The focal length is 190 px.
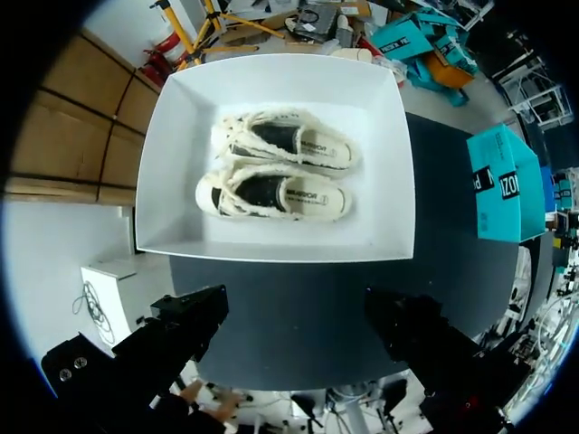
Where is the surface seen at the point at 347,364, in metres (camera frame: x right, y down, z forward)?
(0.119, 0.336, 0.354)

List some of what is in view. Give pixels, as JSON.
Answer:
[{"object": "white box", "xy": [271, 248]}]

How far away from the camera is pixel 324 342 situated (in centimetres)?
35.1

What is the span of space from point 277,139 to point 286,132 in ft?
0.060

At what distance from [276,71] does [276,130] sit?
0.364 ft

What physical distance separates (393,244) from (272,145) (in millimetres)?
233

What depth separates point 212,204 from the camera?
0.285 m

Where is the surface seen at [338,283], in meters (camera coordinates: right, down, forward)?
(0.078, 0.114, 0.349)

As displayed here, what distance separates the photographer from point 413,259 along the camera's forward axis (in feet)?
1.155

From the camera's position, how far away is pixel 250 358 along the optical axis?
34.9 centimetres

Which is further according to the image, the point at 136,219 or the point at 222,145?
the point at 222,145

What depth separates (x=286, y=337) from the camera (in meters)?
0.349

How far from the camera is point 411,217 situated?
8.33 inches

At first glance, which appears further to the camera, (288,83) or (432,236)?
(432,236)

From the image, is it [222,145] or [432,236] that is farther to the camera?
[432,236]

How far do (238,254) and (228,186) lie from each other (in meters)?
0.101

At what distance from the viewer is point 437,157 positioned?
1.148 feet

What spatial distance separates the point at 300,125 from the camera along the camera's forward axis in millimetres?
269
